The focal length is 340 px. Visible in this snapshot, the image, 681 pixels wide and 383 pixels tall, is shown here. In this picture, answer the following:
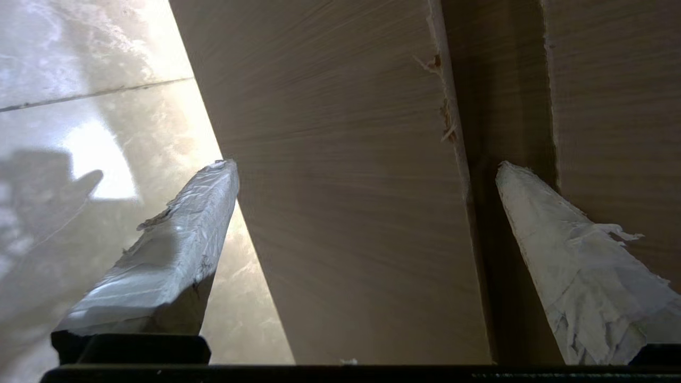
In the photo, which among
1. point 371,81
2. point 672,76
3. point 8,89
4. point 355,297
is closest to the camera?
point 672,76

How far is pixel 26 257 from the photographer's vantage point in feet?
1.253

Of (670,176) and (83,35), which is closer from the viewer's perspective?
(670,176)

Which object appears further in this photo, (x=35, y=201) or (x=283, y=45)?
(x=35, y=201)

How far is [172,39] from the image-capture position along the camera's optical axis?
463mm

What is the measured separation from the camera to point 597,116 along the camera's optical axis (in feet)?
0.298

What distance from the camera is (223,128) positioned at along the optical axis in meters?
0.260

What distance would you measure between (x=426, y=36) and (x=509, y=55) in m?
0.031

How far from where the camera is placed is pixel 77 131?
1.333ft

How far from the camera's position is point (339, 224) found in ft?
0.631

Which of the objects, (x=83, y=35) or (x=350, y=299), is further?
(x=83, y=35)

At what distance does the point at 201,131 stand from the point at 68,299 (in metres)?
0.266

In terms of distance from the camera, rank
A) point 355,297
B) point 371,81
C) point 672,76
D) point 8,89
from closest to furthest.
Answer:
point 672,76, point 371,81, point 355,297, point 8,89

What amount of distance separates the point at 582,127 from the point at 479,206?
0.176 feet

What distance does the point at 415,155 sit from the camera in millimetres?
146

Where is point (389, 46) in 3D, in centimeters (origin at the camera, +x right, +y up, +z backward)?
(1.9, 6.0, -13.9)

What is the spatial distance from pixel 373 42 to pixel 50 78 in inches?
17.13

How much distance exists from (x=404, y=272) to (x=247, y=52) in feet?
0.516

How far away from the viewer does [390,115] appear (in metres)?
0.149

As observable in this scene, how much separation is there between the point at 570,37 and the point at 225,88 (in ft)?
0.677

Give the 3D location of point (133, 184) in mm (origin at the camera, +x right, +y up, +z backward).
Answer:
(-273, 10, -444)

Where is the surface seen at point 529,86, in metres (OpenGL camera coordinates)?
(0.060, 0.034, -0.108)

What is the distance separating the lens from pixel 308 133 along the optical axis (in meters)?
0.187
